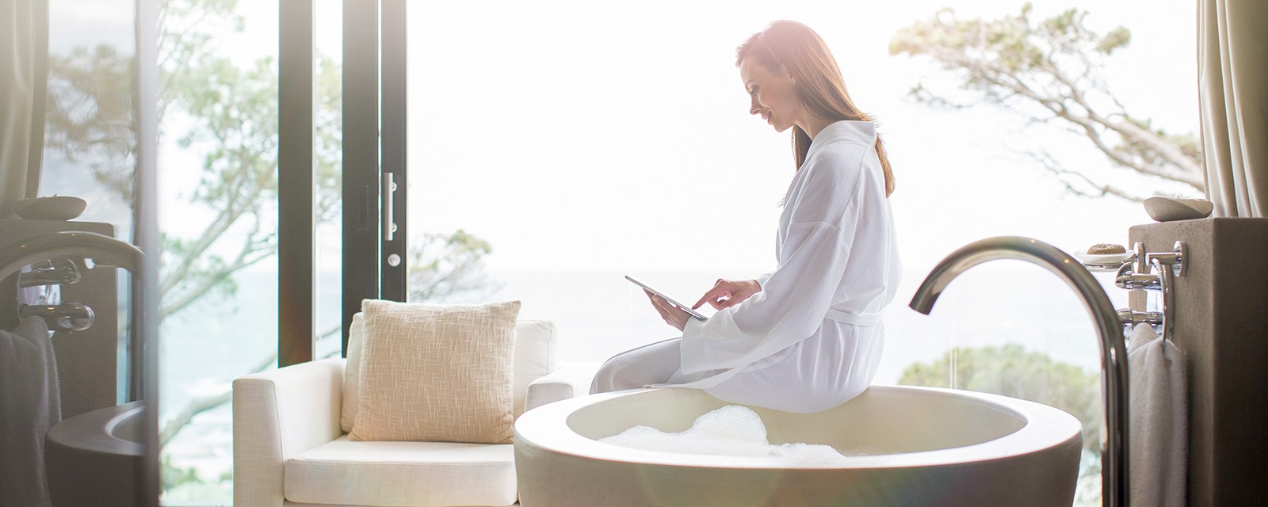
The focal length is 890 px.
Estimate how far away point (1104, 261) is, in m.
1.94
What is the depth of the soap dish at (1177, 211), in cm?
203.5
